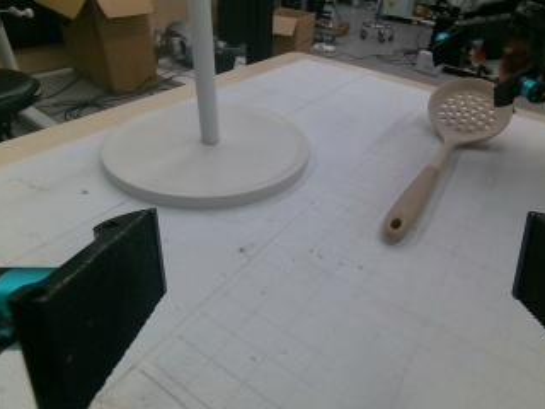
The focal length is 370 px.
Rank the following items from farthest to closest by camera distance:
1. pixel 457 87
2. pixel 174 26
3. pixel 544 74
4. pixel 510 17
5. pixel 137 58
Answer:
pixel 174 26, pixel 137 58, pixel 457 87, pixel 510 17, pixel 544 74

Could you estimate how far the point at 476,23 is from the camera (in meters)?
0.361

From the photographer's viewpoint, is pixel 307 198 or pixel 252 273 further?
pixel 307 198

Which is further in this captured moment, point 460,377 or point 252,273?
point 252,273

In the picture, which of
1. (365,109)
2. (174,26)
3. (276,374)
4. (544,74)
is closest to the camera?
(276,374)

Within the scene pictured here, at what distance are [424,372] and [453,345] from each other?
31 mm

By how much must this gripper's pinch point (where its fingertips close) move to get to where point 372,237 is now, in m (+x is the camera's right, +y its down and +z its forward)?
(0.064, 0.020, 0.187)

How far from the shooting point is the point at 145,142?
39.0 cm

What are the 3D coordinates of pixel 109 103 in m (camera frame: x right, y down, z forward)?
(-0.907, -0.569, 2.145)

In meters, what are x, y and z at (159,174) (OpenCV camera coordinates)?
(-0.101, -0.027, 0.340)

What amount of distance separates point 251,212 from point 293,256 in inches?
2.49

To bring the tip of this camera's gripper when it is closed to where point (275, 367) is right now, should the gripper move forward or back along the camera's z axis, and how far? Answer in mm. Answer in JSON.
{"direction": "forward", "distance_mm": 92}

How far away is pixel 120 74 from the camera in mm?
2217

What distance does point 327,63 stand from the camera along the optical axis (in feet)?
2.384

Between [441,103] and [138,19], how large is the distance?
214.3 cm

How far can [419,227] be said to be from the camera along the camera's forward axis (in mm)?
313

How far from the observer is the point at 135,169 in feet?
1.134

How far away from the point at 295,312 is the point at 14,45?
268.5 centimetres

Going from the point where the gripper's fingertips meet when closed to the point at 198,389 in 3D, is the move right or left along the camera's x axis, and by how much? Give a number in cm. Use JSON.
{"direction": "left", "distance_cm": 5.6}

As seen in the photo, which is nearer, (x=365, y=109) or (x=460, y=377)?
(x=460, y=377)

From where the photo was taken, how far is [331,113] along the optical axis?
0.516 metres

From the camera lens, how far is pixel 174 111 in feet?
1.494

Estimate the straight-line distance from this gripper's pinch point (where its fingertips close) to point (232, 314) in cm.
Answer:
14.1

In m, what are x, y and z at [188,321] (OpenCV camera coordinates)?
(-0.050, 0.070, 0.227)

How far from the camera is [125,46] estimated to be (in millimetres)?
2166

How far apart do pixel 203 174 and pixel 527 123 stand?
50.8cm

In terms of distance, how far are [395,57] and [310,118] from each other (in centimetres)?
316.9
